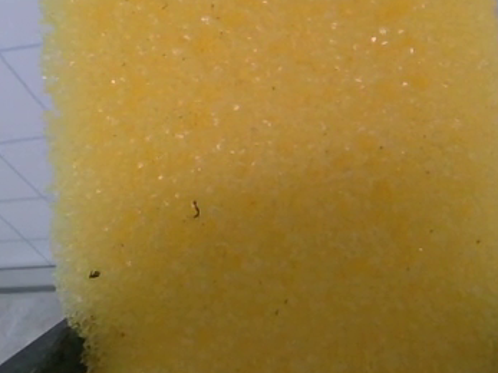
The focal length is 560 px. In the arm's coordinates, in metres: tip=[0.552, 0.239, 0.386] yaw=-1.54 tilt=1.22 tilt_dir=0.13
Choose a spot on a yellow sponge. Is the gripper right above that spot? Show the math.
Yellow sponge: at (292, 250)
Spot straight below the gripper: (307, 327)
Gap right in the picture ~ 0.004 m
Gap up in the picture ~ 0.001 m
Picture right, in the arm's axes = (cos(yaw), sin(yaw)) = (cos(-1.54), sin(-1.54)) = (0.031, -1.000)
Picture up, in the arm's axes = (-sin(yaw), cos(yaw)) = (1.000, 0.031)
Move = gap right * picture right + gap up * picture up = 0.004 * (0.031, -1.000) + 0.001 * (1.000, 0.031) = (0.001, -0.004) m
Goal = tip + move = (0.552, 0.239) + (0.001, -0.004) = (0.553, 0.235) m
Distance to move = sqrt(0.001**2 + (-0.004)**2) = 0.004 m
Lined up (within 0.02 m)? 0.004 < 0.02, so yes
